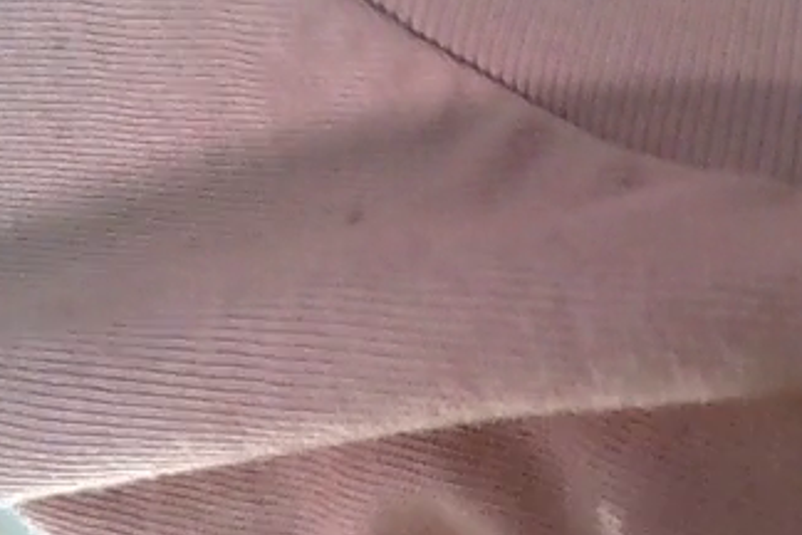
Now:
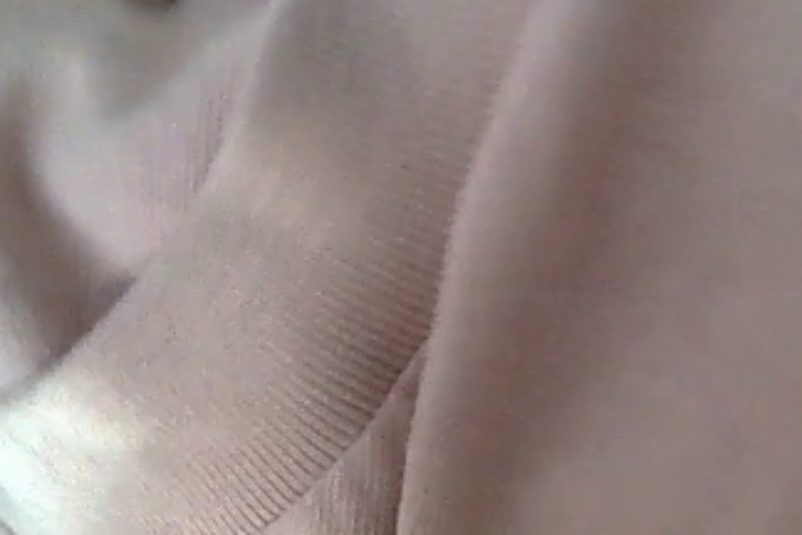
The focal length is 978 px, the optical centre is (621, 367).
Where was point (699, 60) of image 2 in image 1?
out of view
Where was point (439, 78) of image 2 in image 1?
out of view
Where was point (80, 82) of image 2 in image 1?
out of view
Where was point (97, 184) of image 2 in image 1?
out of view
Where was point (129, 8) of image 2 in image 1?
out of view
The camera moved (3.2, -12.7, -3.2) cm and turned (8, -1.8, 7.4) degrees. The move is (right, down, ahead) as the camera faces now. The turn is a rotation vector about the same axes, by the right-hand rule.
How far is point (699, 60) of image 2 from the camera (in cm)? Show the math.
Same point in image 1: out of view, so can't triangulate
Depth ≈ 8.5 cm
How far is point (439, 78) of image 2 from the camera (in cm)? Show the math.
Same point in image 1: out of view, so can't triangulate
Depth ≈ 9.6 cm
